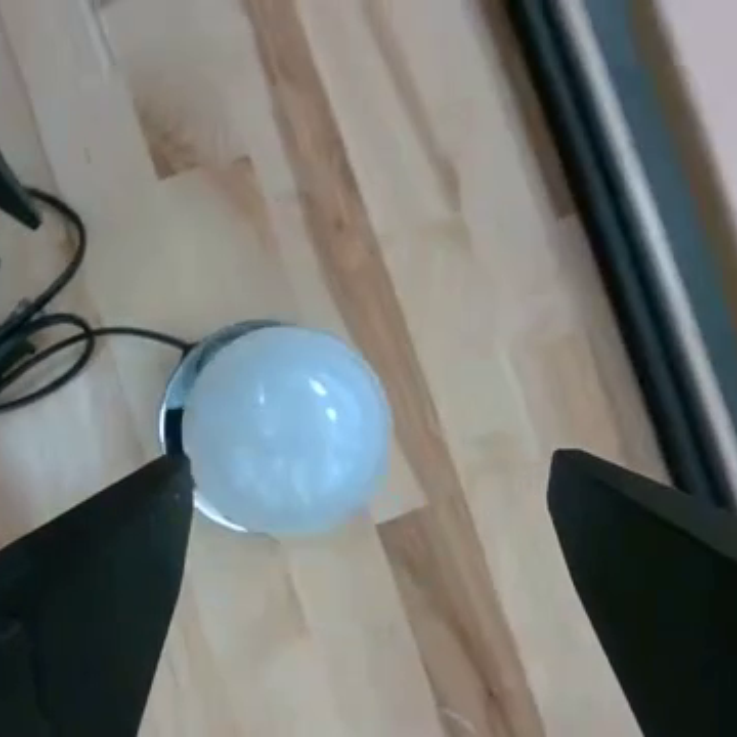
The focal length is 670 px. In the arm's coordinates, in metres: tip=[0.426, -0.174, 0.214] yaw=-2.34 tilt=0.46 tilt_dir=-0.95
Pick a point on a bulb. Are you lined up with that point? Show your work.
Bulb: at (285, 406)
Spot straight below the gripper: (344, 459)
Gap right in the image ≈ -0.016 m
Gap up in the image ≈ 0.014 m
Image right, in the arm's axes = (cos(yaw), sin(yaw)) = (cos(-2.34), sin(-2.34)) = (-0.696, -0.718)
Image up, in the arm's axes = (-sin(yaw), cos(yaw)) = (0.718, -0.696)
Move = gap right × image right + gap up × image up = -0.016 × (-0.696, -0.718) + 0.014 × (0.718, -0.696) = (0.021, 0.002) m
Target = tip + move = (0.426, -0.174) + (0.021, 0.002) = (0.447, -0.172) m
Distance to move = √(0.021² + 0.002²) = 0.021 m
Lined up (within 0.02 m)? 0.021 ≥ 0.02, so no
